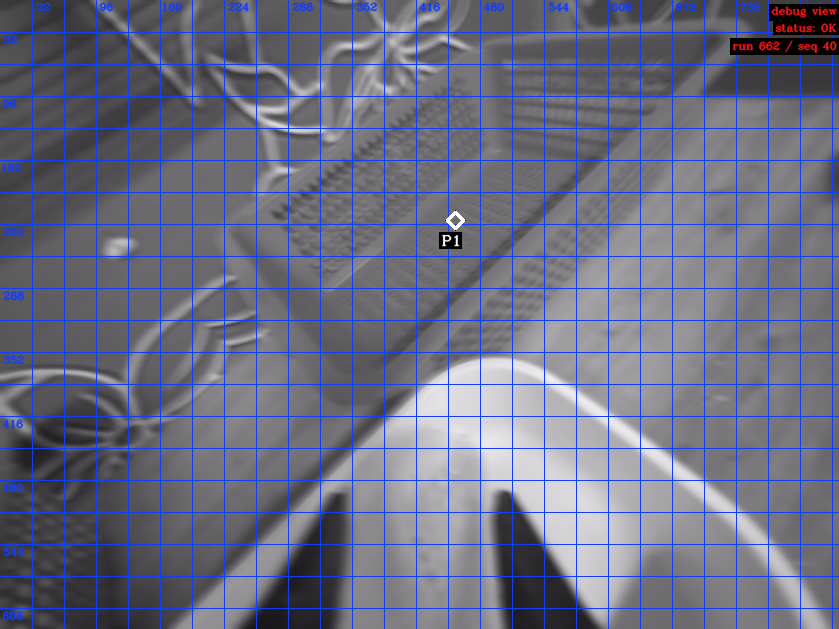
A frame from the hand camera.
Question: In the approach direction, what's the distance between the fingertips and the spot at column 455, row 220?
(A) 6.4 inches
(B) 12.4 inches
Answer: B

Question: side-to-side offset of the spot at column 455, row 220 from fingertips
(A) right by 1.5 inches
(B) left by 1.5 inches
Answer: A

